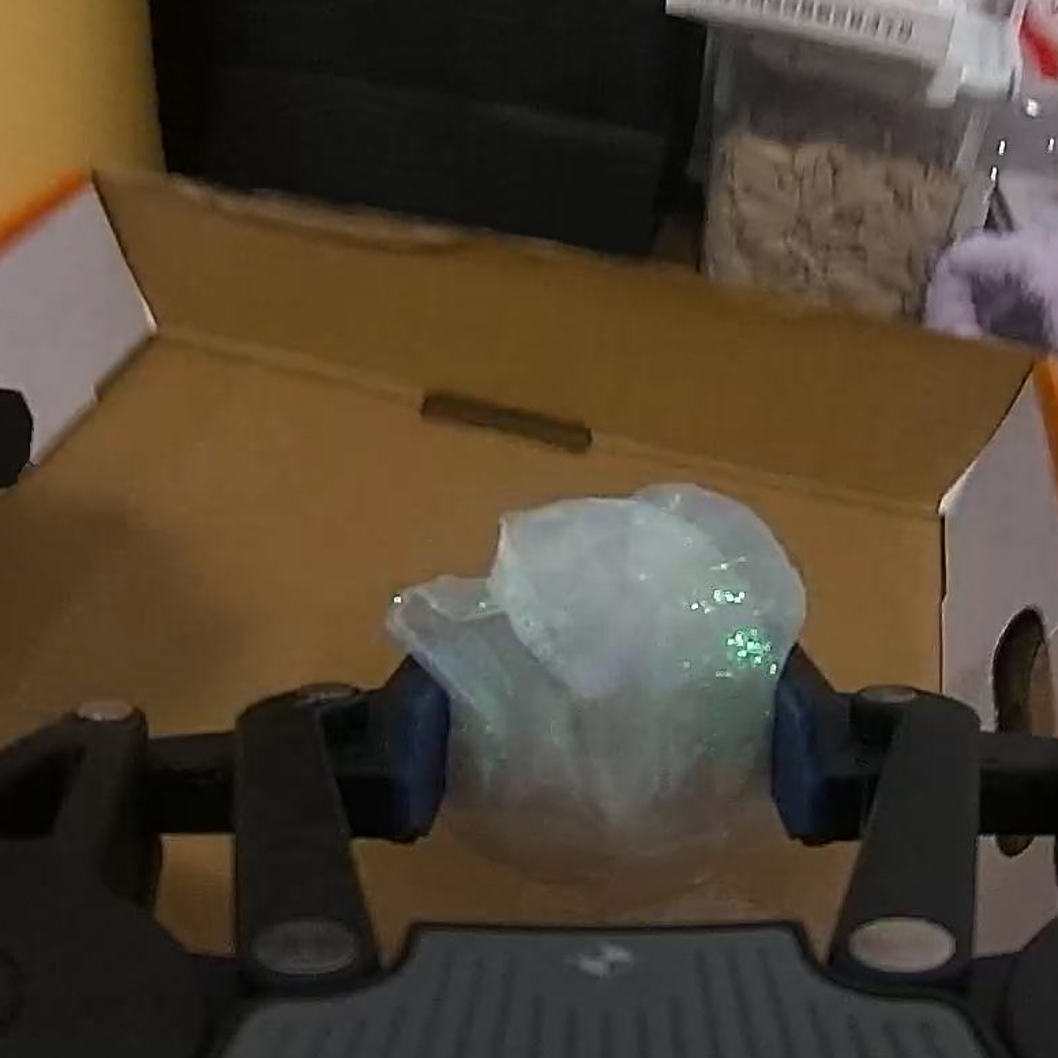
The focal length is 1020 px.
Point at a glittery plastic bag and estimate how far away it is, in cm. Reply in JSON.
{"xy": [610, 671], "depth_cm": 11.4}
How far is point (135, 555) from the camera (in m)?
0.28
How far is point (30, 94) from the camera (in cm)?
30.9
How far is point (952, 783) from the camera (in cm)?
7.9
